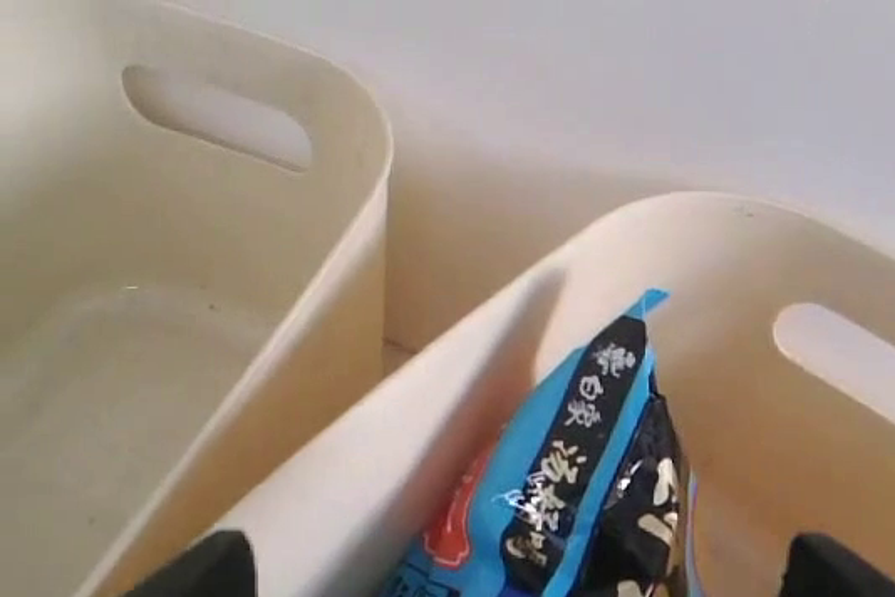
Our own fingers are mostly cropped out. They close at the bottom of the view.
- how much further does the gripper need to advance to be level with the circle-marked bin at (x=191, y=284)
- 25.5 cm
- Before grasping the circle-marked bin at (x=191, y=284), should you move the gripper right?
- No
